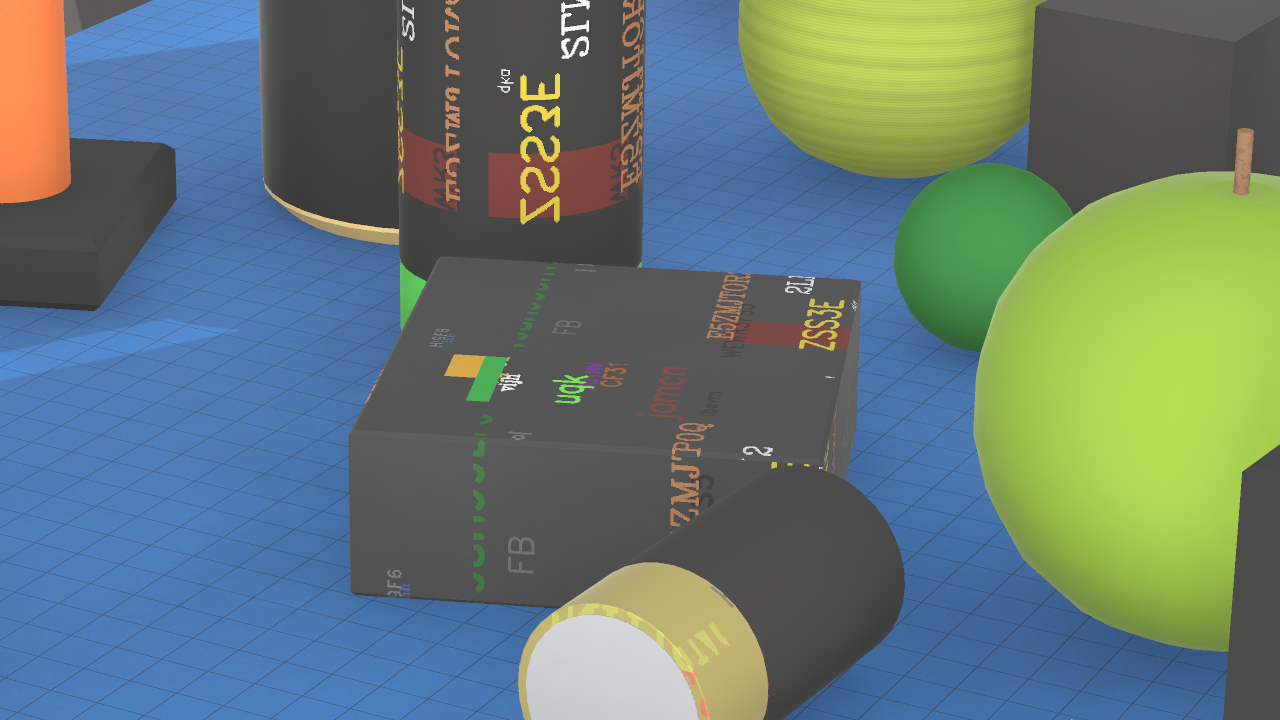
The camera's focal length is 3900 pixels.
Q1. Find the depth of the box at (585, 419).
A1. 636 millimeters

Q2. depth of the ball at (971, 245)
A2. 726 millimeters

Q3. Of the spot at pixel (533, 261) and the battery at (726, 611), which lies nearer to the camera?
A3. the battery at (726, 611)

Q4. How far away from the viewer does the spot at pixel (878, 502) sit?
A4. 680 millimeters

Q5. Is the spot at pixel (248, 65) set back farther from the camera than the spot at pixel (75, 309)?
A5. yes

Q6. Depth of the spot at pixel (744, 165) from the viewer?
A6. 848 millimeters

